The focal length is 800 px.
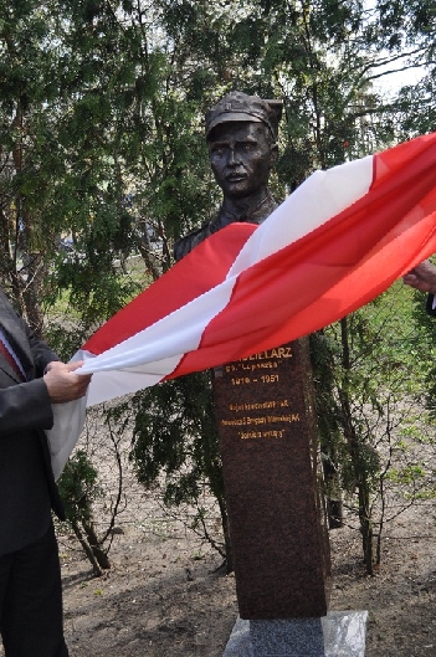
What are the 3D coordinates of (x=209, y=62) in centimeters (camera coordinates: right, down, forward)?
(-5, -162, 487)

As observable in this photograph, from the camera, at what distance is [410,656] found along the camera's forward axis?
12.5 feet

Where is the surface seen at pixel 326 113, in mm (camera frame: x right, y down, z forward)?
(611, -1214, 4486)

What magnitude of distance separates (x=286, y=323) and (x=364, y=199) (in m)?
0.56

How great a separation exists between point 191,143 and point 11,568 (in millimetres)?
2638

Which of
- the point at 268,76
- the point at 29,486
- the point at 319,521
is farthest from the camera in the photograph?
the point at 268,76

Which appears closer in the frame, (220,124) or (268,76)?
(220,124)

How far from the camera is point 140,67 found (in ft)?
15.5

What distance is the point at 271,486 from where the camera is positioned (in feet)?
11.6

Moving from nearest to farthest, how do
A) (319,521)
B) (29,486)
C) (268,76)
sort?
(29,486) < (319,521) < (268,76)

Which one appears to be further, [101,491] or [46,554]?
[101,491]

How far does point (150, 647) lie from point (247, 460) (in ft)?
4.66

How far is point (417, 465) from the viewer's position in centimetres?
618

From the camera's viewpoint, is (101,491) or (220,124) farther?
(101,491)

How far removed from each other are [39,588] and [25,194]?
105 inches

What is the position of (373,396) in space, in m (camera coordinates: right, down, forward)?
(0.91, 0.40, 4.65)

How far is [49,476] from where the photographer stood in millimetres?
3055

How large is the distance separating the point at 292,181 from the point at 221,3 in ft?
3.85

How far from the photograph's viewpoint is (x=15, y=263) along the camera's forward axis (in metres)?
5.11

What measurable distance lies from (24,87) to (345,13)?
197 centimetres

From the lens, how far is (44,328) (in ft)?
17.0

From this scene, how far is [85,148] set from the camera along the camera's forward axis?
15.9ft

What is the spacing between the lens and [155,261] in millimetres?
5095
